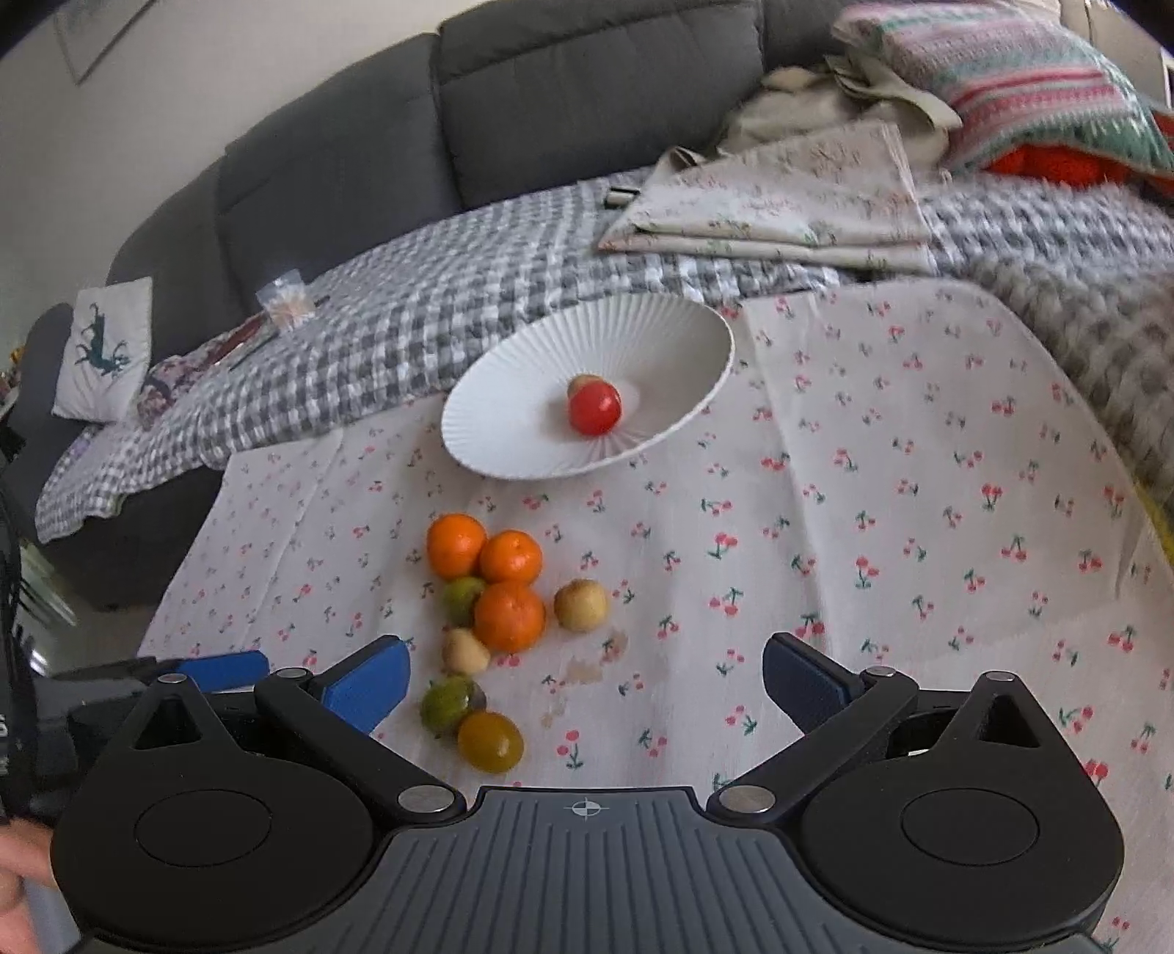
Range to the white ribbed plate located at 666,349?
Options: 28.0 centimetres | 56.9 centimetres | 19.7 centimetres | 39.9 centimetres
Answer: 39.9 centimetres
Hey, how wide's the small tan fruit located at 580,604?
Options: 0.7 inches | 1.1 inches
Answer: 1.1 inches
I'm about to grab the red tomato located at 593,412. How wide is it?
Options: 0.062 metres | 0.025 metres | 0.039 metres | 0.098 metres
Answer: 0.039 metres
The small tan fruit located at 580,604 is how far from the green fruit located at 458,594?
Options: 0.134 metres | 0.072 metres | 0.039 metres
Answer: 0.072 metres
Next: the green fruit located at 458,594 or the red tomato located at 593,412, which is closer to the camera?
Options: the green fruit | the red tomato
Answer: the green fruit
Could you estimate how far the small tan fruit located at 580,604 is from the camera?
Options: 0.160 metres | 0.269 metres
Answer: 0.269 metres
